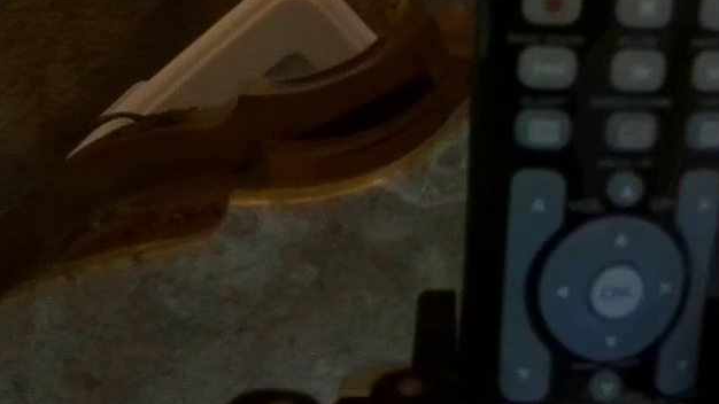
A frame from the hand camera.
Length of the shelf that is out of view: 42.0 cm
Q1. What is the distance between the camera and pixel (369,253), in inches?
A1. Approximately 14.7 inches.

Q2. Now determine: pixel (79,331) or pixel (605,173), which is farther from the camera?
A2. Pixel (79,331) is farther.

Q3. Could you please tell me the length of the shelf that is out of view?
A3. The shelf that is out of view is 42.0 cm long.

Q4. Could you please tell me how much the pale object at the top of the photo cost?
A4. Sorry, the photo can't show its price.

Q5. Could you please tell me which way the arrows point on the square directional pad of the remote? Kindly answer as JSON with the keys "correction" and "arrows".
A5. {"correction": "The directional pad is round, not square.", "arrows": ["up", "down", "left", "right"]}

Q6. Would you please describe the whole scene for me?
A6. This is a dim, slightly blurry view with a dark remote control filling the right side. To its left, a brown object with a wavy edge runs across the view, with a pale object behind it at the top. Below the wavy edge is a mottled greyish surface.

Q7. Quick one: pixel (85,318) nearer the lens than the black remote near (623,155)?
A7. no

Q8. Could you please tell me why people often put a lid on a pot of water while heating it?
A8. A lid keeps heat and steam in, so the water boils sooner.

